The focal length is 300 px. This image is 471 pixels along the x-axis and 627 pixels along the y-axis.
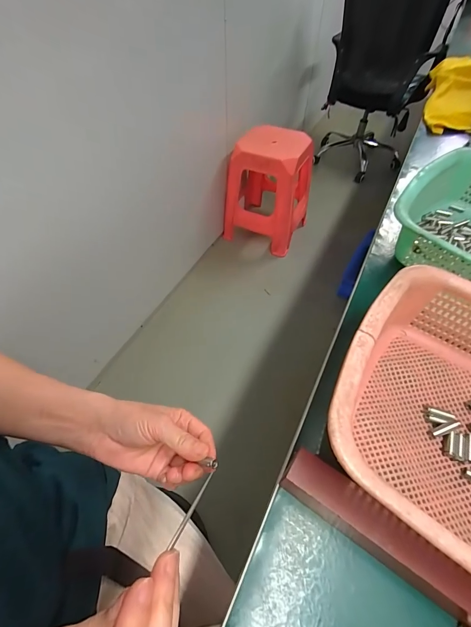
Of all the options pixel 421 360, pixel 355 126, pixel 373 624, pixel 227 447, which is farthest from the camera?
pixel 355 126

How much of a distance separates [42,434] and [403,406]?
338mm

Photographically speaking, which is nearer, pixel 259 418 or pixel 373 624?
pixel 373 624

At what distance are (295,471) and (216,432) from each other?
3.166ft

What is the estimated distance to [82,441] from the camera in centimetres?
26.7

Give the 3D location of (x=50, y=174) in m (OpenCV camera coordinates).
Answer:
(-0.362, -0.273, 0.587)

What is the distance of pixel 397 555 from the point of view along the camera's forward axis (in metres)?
0.19

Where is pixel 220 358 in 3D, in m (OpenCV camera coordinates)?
(-0.057, 0.173, 1.150)

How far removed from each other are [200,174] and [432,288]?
1259 mm

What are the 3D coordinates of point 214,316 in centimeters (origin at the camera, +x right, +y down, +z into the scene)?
(-9.0, 1.4, 125.9)

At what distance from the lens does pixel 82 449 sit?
0.27 metres

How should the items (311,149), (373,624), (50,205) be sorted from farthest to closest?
(311,149) → (50,205) → (373,624)

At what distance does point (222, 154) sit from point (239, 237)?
0.40m

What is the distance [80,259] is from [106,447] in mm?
724

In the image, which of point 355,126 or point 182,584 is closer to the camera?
point 182,584

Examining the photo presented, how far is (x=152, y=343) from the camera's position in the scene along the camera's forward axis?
117.1cm

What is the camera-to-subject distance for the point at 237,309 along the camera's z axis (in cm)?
127.9

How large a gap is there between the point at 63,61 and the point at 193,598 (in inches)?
27.11

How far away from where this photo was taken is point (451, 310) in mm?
290

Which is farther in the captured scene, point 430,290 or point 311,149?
point 311,149

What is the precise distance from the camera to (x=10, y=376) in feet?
0.93

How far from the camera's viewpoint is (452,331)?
0.989 feet

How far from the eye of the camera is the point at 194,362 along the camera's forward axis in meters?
1.16
